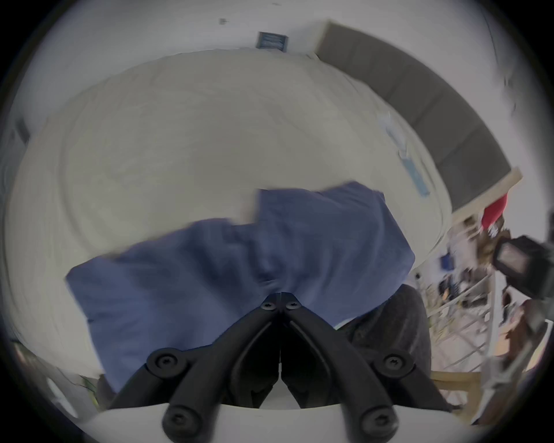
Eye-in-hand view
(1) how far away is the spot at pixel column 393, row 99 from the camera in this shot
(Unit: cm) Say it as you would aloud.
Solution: forty-two centimetres
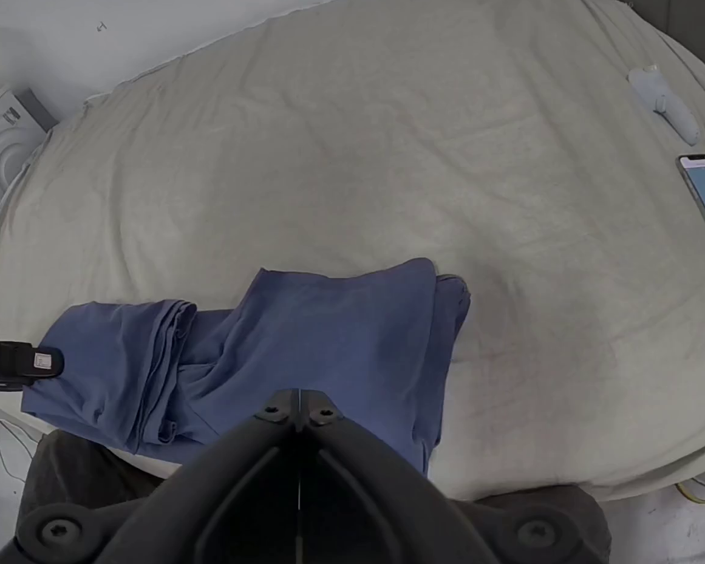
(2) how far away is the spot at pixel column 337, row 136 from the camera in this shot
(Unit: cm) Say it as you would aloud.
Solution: forty-one centimetres
